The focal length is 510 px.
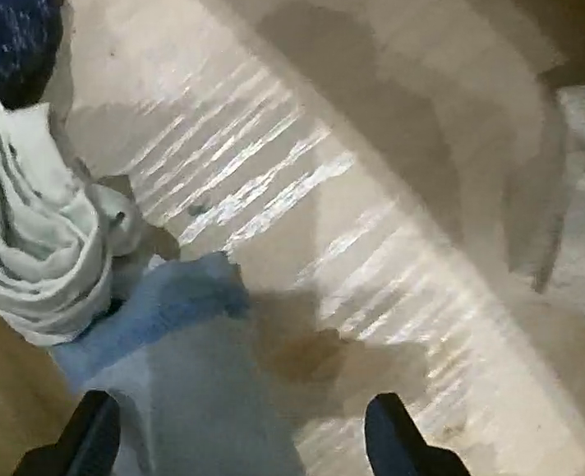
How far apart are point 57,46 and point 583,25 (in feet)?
0.698

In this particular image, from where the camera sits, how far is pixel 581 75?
171 mm

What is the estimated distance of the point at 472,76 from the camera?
172 mm

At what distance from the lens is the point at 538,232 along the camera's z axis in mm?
170

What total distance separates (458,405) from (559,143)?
10.4 centimetres

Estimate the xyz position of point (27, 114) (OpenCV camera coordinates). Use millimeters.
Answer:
(-67, -32, 113)

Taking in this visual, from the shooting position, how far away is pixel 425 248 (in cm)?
17.0

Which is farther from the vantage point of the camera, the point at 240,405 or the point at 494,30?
the point at 494,30

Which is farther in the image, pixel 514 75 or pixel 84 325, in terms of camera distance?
pixel 514 75

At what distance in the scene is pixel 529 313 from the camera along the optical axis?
16.8cm

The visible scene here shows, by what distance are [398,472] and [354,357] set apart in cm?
7.8

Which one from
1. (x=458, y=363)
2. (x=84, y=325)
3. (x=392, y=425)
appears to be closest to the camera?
(x=392, y=425)

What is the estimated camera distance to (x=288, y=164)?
0.563 feet

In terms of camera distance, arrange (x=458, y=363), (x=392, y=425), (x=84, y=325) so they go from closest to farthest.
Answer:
(x=392, y=425) < (x=84, y=325) < (x=458, y=363)

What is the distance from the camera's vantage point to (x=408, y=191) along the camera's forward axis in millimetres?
171

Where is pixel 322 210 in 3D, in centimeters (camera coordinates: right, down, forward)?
(1.0, -0.9, 17.1)

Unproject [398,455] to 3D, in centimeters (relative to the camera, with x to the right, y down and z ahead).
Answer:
(2.2, 4.3, 9.2)

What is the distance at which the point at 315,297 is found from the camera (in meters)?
0.169

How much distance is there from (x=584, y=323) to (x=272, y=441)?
4.97 inches

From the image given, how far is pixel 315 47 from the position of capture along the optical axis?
0.569ft

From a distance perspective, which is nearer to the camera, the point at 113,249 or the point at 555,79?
the point at 113,249

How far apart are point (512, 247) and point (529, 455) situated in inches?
3.14

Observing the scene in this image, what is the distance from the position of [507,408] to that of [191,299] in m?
0.122
